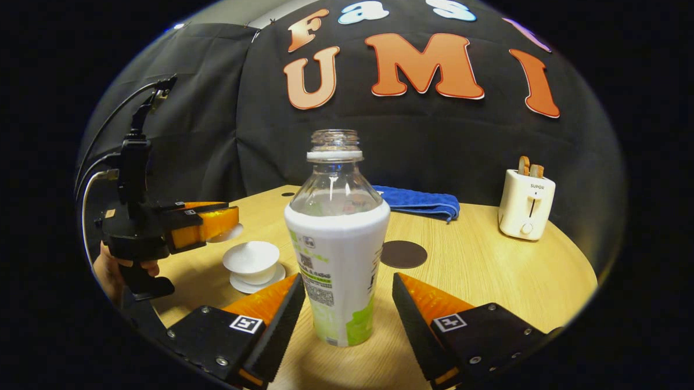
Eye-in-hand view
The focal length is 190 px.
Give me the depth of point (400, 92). I'd estimate 0.447 meters.
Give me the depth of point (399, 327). I'd estimate 0.157 meters.
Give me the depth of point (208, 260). I'd estimate 0.269 meters.
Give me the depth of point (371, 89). I'd estimate 0.480 meters.
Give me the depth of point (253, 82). I'd estimate 0.677 meters.
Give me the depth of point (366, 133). I'd estimate 0.551 meters.
